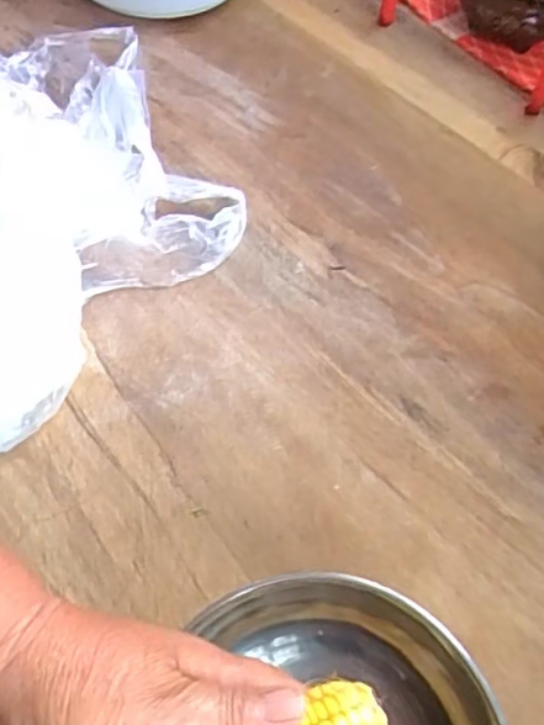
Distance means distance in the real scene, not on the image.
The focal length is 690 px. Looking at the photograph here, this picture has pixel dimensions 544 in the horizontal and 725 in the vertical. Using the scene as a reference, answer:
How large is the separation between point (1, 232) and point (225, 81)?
11.02 inches

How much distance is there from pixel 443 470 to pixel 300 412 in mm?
106

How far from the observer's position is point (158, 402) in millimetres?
491

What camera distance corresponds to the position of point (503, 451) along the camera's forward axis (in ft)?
1.580

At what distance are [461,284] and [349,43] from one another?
0.301 meters

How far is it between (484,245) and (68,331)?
33.7 cm

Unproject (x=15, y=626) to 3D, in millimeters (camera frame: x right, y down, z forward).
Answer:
(-97, 100, 271)

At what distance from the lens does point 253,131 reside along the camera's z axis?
612 millimetres

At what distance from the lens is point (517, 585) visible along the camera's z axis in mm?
444

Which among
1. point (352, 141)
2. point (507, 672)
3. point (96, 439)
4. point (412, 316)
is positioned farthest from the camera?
point (352, 141)

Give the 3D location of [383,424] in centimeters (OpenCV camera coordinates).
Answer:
(7.8, 4.3, 48.9)

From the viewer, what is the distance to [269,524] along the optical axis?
17.95 inches

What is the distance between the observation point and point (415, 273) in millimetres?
549

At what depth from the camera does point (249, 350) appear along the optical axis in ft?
1.674

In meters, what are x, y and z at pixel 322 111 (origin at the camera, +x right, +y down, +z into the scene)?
(0.047, -0.235, 0.628)

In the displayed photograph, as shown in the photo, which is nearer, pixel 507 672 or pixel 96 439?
pixel 507 672

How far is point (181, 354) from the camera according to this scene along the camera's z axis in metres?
0.505

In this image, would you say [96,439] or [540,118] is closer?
[96,439]

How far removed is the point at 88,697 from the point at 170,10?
2.039 feet

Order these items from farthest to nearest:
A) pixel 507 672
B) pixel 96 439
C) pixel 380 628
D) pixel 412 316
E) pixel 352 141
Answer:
pixel 352 141
pixel 412 316
pixel 96 439
pixel 507 672
pixel 380 628

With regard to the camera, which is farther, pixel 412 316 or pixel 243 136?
pixel 243 136

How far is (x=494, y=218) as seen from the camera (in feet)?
1.892

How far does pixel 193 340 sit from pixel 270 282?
7.8 cm
